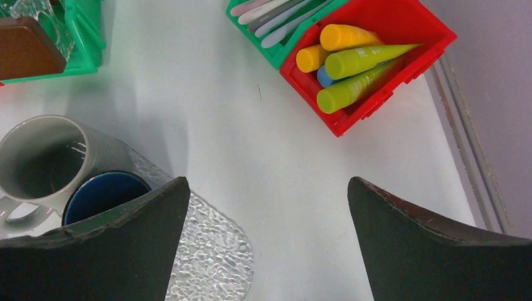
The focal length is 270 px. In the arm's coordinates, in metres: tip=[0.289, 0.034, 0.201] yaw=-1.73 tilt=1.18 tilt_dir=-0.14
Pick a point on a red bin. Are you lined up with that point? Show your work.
Red bin: pixel (401, 38)
Spot straight below the gripper: (272, 210)
Gap right in the picture: about 0.173 m
Gap up in the picture: about 0.221 m
Picture right, in the arm's axes = (cos(yaw), sin(yaw)) = (cos(-1.73), sin(-1.73)) = (-0.159, -0.987)
Picture up, in the arm's axes = (-sin(yaw), cos(yaw)) = (0.987, -0.159)
Move = gap right * picture right + gap up * picture up = 0.173 * (-0.159, -0.987) + 0.221 * (0.987, -0.159) = (0.191, -0.206) m
Target = tip + move = (0.289, 0.034) + (0.191, -0.206) = (0.480, -0.172) m
Distance to move = sqrt(0.191^2 + (-0.206)^2) = 0.281 m
Lined up (within 0.02 m)? 0.281 >= 0.02, so no
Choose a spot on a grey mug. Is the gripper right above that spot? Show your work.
Grey mug: pixel (44, 157)
Spot straight below the gripper: (272, 210)
Gap right in the picture: about -0.269 m
Gap up in the picture: about 0.057 m
Picture right, in the arm's axes = (cos(yaw), sin(yaw)) = (cos(-1.73), sin(-1.73)) = (-0.159, -0.987)
Picture up, in the arm's axes = (-sin(yaw), cos(yaw)) = (0.987, -0.159)
Move = gap right * picture right + gap up * picture up = -0.269 * (-0.159, -0.987) + 0.057 * (0.987, -0.159) = (0.099, 0.256) m
Target = tip + move = (0.289, 0.034) + (0.099, 0.256) = (0.388, 0.290) m
Distance to move = sqrt(0.099^2 + 0.256^2) = 0.274 m
Lined up (within 0.02 m)? 0.274 >= 0.02, so no
